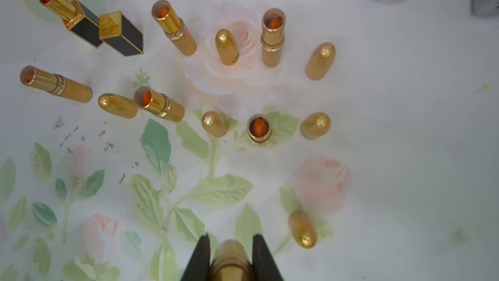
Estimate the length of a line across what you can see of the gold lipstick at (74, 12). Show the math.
Actual size ≈ 2.6 cm
Edges: (64, 25), (81, 4)
Size in pixels = √((81 - 64)² + (25 - 4)²) = 27 px
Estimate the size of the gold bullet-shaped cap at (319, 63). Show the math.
Actual size ≈ 3.6 cm
Edges: (311, 79), (330, 42)
Size in pixels = √((330 - 311)² + (79 - 42)²) = 42 px
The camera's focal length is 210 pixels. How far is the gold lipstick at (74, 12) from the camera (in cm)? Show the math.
Depth = focal length · actual size / size in pixels = 210 · 2.6 / 27 = 20.2 cm
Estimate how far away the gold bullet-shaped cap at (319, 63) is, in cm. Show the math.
Depth = focal length · actual size / size in pixels = 210 · 3.6 / 42 = 18.0 cm
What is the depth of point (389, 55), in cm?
18.5
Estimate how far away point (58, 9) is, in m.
0.191
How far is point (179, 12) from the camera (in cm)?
22.8
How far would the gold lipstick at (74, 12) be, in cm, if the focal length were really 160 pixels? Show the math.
Depth = focal length · actual size / size in pixels = 160 · 2.6 / 27 = 15.4 cm
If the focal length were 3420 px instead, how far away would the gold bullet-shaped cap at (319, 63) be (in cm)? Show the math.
Depth = focal length · actual size / size in pixels = 3420 · 3.6 / 42 = 293.1 cm
